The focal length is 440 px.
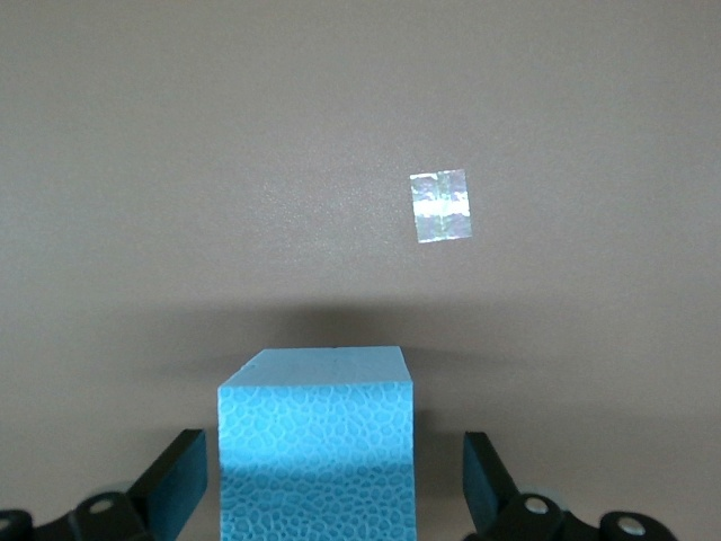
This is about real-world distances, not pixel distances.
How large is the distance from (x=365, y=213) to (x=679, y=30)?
15.6cm

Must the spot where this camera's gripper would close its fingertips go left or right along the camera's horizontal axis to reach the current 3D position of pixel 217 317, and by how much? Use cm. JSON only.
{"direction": "left", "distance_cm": 5.3}

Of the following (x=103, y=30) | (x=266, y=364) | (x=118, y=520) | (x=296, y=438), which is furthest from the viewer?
(x=103, y=30)

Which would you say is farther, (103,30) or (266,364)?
(103,30)

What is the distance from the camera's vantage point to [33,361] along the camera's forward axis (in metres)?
0.190

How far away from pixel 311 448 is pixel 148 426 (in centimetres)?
10.1

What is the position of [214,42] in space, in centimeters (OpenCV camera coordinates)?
(-6.4, -10.0, 18.6)

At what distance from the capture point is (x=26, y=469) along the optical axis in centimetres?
19.1

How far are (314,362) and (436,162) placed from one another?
98mm

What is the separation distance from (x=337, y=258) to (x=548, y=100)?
0.372 ft

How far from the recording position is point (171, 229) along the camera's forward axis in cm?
18.8

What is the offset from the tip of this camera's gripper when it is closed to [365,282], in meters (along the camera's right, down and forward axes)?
(0.011, -0.059, 0.024)

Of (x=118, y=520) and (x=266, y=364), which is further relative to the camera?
(x=266, y=364)

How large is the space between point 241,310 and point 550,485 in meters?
0.156

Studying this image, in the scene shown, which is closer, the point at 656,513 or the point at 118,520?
the point at 118,520

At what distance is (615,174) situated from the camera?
0.188 metres

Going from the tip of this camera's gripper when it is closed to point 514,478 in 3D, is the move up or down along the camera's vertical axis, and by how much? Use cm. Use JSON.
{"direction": "down", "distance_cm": 2.7}

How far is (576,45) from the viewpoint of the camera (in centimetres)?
18.6

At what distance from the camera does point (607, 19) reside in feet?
0.611

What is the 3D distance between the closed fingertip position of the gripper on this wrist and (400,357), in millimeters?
39

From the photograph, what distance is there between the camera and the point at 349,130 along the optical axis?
7.37 inches

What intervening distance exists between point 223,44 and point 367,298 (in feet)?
0.412

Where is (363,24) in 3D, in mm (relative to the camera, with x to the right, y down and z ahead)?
(0, -108, 186)

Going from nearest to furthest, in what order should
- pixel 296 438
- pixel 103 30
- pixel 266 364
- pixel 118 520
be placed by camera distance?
pixel 118 520
pixel 296 438
pixel 266 364
pixel 103 30

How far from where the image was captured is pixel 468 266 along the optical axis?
18.9 centimetres

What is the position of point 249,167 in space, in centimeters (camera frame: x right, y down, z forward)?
(-4.9, -4.6, 18.8)

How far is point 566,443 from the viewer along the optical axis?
191 mm
